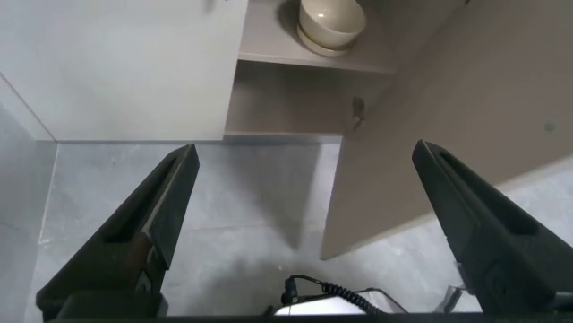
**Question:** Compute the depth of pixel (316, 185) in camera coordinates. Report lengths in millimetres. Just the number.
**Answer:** 947

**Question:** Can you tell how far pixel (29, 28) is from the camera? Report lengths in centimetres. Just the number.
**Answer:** 40.7

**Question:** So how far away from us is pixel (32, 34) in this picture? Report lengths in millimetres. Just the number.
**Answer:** 417

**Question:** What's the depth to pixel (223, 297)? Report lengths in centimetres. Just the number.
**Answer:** 73.1

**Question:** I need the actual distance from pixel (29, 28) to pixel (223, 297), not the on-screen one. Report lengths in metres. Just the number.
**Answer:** 0.656

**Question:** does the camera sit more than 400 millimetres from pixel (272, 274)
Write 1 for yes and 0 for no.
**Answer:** 1

